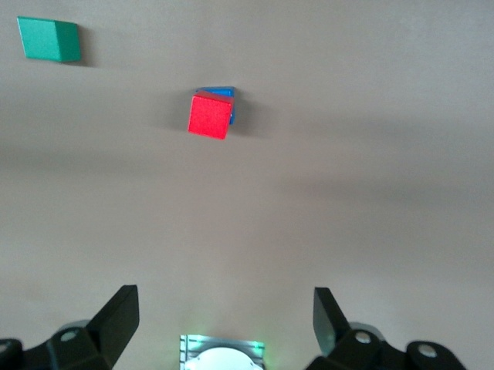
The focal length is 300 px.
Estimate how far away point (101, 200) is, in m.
0.543
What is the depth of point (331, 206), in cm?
53.4
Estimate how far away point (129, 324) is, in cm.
14.0
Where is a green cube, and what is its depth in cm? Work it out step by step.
Location: (49, 38)
Opposite edges: (47, 59), (51, 19)
Apparent size = √((51 - 47)² + (59 - 19)²) = 40 px
True size ≈ 5.0 cm
Distance = focal length · true size / apparent size = 300 · 5.0 / 40 = 37.5 cm
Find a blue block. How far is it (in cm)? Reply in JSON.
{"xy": [221, 90], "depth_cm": 41.8}
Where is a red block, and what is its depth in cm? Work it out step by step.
Location: (211, 108)
Opposite edges: (205, 136), (214, 93)
Apparent size = √((214 - 205)² + (136 - 93)²) = 44 px
True size ≈ 5.6 cm
Distance = focal length · true size / apparent size = 300 · 5.6 / 44 = 38.2 cm
